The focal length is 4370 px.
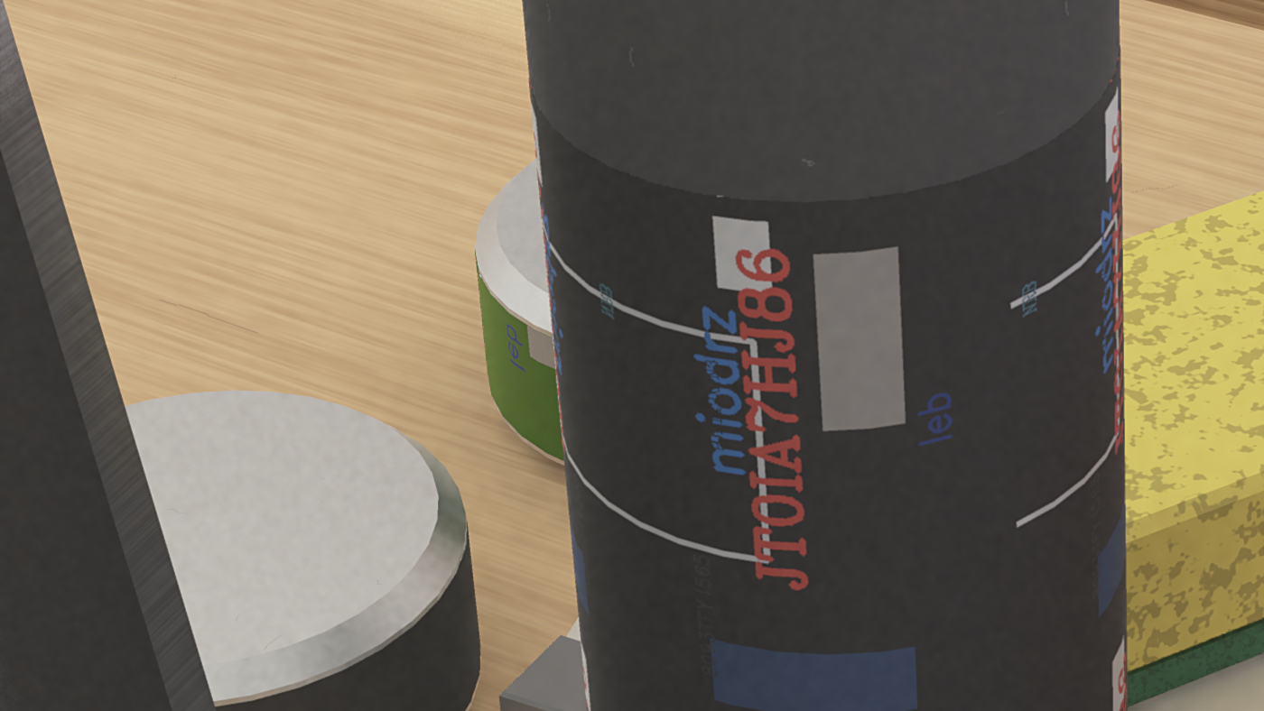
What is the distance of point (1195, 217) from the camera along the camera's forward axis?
746 mm

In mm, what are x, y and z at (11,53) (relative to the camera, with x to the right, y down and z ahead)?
(-79, -39, 558)

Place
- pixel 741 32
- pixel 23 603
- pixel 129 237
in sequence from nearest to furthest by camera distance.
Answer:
pixel 741 32 < pixel 23 603 < pixel 129 237

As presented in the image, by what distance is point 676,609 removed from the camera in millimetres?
573

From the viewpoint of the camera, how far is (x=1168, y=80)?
85.8 centimetres

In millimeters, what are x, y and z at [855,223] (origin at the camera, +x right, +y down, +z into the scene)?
(27, -16, 532)

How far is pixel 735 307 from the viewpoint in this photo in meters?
0.54

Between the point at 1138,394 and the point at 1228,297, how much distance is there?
0.108 ft

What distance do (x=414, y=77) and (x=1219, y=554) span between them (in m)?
0.26

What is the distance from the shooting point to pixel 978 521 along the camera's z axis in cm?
56.0

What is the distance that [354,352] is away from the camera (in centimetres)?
79.4

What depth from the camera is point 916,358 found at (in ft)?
1.78

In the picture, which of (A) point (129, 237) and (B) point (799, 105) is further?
(A) point (129, 237)

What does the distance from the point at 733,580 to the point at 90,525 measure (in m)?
0.09

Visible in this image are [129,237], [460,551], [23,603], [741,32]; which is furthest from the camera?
[129,237]

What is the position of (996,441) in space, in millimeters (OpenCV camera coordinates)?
(46, 11, 555)

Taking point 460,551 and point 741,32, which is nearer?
point 741,32

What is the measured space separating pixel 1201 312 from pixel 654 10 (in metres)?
0.22

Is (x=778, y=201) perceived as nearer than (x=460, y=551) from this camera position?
Yes

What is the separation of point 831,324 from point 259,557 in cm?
16.5

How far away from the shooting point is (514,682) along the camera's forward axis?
0.68 metres

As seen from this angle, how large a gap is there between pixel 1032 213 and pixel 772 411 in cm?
4.1

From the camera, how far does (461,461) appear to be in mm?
761
